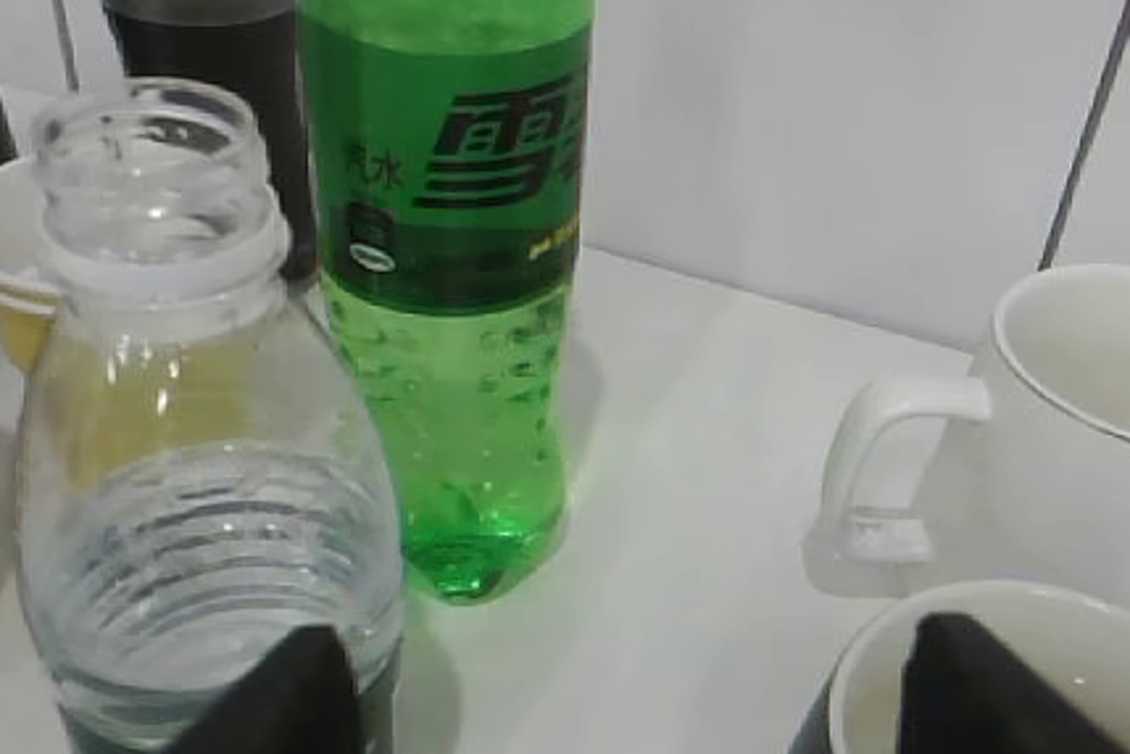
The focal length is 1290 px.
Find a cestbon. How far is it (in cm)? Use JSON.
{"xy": [198, 531], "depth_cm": 18.9}
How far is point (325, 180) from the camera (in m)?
0.271
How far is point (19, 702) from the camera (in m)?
0.299
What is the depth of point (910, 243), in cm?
43.9
